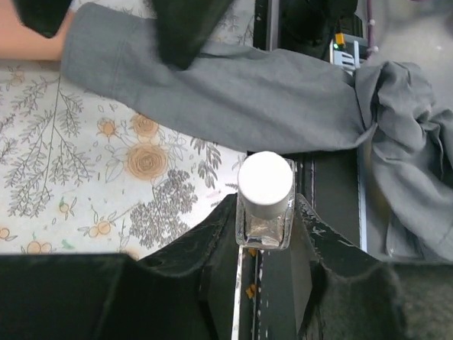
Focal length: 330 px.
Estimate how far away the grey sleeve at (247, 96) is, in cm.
33.0
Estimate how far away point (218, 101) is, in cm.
35.2
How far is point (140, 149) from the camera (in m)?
0.349
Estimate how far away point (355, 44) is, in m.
0.462
